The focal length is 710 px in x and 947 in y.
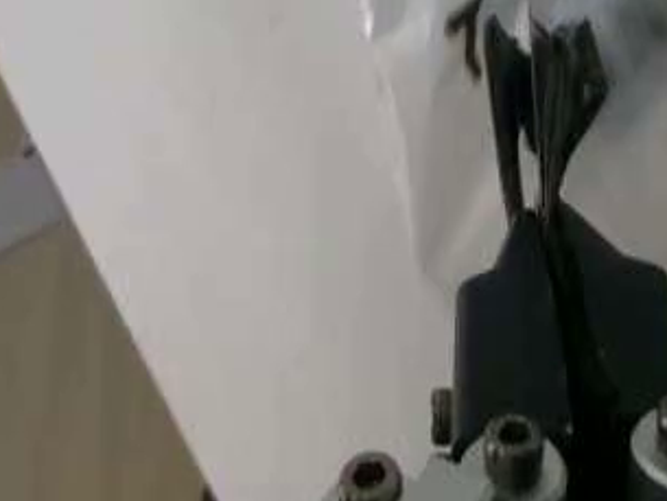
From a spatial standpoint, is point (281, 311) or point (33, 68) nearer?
point (281, 311)

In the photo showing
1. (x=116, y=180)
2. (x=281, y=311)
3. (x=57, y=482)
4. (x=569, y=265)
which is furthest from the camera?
(x=57, y=482)

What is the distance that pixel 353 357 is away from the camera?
22.36 inches

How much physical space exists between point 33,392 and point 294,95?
1839mm

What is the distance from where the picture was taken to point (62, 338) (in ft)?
7.306

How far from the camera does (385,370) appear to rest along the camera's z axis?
53.9 centimetres

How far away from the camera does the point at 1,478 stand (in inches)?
80.66

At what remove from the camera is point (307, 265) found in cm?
57.8

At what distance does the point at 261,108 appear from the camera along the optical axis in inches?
22.02

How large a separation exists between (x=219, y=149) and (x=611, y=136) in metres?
0.397

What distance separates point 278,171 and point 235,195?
78 millimetres

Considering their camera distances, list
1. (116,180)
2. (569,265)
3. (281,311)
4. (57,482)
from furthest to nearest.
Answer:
(57,482)
(116,180)
(281,311)
(569,265)

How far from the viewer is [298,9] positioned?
49.1 cm

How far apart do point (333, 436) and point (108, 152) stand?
348mm

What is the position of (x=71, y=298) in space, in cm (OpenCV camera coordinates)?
(-75.1, 10.6, 226.9)

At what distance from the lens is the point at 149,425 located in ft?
7.361

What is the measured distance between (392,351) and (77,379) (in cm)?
185.4

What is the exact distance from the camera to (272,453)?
73.1 centimetres

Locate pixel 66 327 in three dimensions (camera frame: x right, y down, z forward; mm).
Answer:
(-754, 167, 2242)

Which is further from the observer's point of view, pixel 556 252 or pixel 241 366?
pixel 241 366

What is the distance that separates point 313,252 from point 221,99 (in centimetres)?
12.2

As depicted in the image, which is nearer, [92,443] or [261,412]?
[261,412]

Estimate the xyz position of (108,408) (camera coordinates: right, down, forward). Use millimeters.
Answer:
(-632, 341, 2211)
